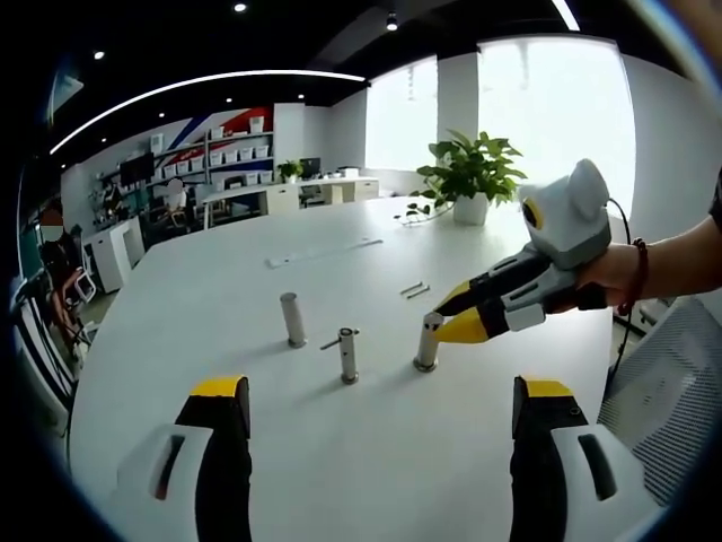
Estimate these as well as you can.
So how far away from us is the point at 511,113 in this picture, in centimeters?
Close to 182.1cm.
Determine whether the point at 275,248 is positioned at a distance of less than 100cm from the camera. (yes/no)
yes
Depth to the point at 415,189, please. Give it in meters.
Around 3.419m.
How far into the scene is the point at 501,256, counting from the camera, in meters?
Around 0.551m.
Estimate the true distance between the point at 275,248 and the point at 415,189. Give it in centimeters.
Approximately 322.0cm.
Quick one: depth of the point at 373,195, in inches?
The camera is 131.6in from the point at 373,195.
